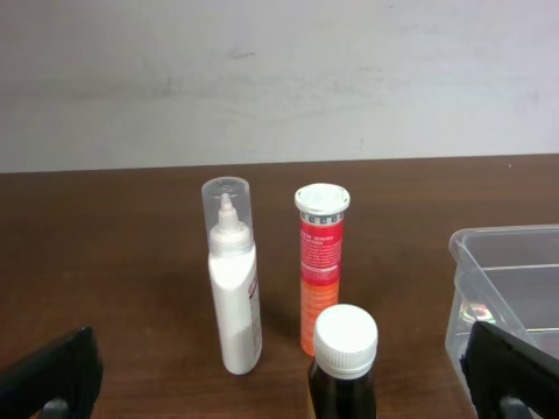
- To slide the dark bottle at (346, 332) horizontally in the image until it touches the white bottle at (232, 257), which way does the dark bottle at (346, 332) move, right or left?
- Left.
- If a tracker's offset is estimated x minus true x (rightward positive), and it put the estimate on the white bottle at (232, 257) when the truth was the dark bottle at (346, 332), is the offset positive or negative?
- Negative.
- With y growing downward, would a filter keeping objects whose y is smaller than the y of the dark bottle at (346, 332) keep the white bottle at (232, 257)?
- Yes.
